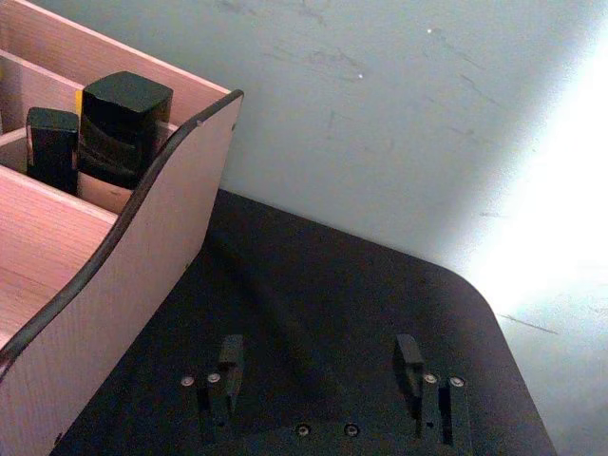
In this image, the depth of the surface at (364, 397) is roughly 10.3 inches.
Between the box at (152, 247) and the surface at (25, 382), the one lying at greater depth is the box at (152, 247).
In the real scene, the surface at (403, 178) and the box at (152, 247) are separated by 10.4 inches, point to point.
Relative to the surface at (71, 371), the surface at (460, 322) is further back by 7.9 inches.
Between the surface at (32, 126) and the surface at (368, 381), the object deeper in the scene is the surface at (368, 381).
The actual distance between the surface at (368, 381) and the surface at (71, 371) is close to 7.6 inches.
The 3D distance between the surface at (32, 126) and the surface at (460, 322) comes to 14.2 inches.
The depth of the surface at (403, 178) is 14.8 inches.
